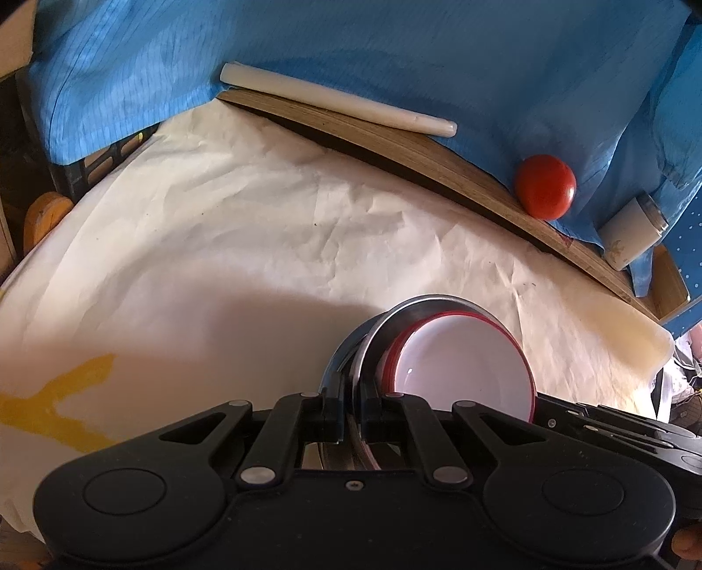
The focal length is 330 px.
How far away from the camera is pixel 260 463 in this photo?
0.06 meters

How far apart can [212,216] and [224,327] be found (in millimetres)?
101

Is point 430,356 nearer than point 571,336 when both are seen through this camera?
Yes

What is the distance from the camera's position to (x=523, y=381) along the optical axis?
6.51 inches

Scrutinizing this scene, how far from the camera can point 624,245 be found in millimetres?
324

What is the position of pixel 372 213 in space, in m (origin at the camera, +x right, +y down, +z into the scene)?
(0.018, -0.087, 0.312)

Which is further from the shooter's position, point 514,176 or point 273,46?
point 514,176

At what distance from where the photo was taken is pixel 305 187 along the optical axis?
0.975 feet

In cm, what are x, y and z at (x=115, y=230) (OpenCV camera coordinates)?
(-16.9, -5.1, 18.3)

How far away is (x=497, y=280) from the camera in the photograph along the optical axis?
0.34m

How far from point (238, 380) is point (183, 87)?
241mm

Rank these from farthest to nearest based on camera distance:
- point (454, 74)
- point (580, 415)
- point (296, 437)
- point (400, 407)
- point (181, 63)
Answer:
point (454, 74), point (181, 63), point (580, 415), point (400, 407), point (296, 437)

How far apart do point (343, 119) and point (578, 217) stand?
1.074ft

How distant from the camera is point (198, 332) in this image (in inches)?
7.37

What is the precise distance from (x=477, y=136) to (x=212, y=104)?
27.8 centimetres

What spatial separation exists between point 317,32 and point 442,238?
0.800ft

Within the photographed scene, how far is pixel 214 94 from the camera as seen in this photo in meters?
0.23

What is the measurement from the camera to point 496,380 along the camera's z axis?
0.17 m

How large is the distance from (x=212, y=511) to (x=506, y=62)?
38.1cm

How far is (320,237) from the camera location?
270 mm

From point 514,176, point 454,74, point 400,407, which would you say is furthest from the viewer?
point 514,176

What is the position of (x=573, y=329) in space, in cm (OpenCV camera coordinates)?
(28.3, 3.5, 35.4)

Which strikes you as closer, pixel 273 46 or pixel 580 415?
pixel 580 415
